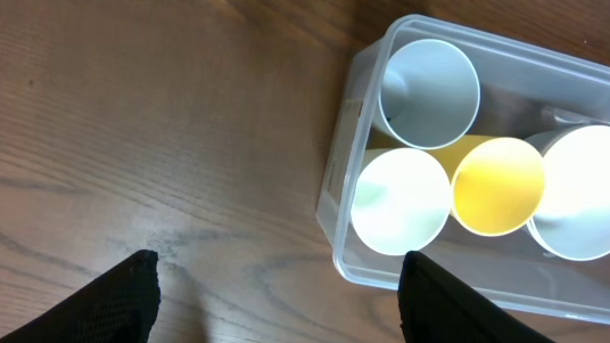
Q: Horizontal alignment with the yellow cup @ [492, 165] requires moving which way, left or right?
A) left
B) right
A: B
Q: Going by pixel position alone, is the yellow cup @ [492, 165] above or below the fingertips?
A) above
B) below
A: A
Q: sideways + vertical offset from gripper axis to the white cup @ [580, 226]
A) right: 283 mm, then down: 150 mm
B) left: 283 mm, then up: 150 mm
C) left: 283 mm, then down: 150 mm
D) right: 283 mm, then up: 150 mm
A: A
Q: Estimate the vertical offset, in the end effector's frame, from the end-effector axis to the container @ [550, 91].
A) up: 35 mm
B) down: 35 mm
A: B
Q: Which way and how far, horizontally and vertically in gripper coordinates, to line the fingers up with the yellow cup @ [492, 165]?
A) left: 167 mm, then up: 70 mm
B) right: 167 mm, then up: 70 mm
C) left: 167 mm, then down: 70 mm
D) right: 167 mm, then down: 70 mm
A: D
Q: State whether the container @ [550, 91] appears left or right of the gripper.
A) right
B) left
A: A
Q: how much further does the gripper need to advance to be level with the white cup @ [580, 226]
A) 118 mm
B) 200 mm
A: B
